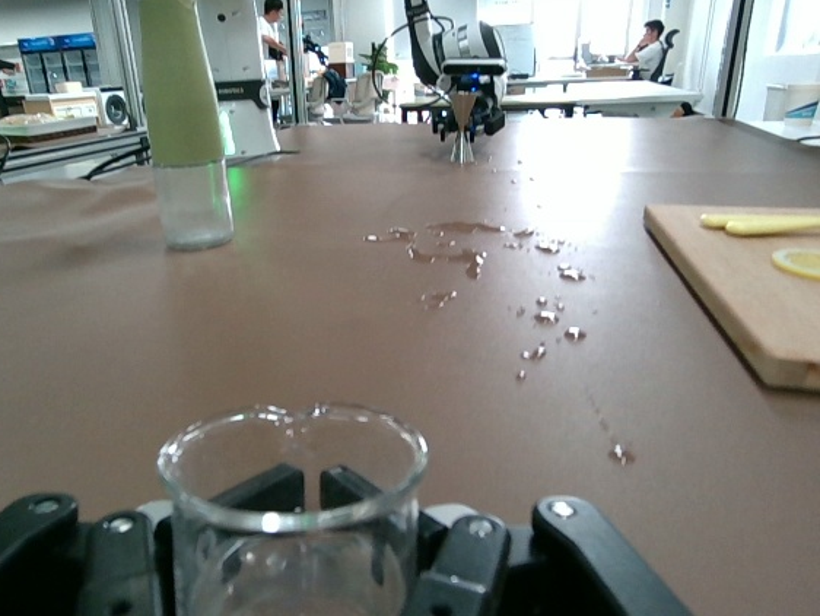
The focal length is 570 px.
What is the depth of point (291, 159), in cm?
108.9
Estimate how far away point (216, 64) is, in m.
1.026
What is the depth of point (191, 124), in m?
0.527
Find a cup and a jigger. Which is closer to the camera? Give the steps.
Cup: at (296, 502), depth: about 13.3 cm
Jigger: at (461, 101), depth: about 94.7 cm
Compare the depths: 13.3 < 94.7
Closer to the camera: cup
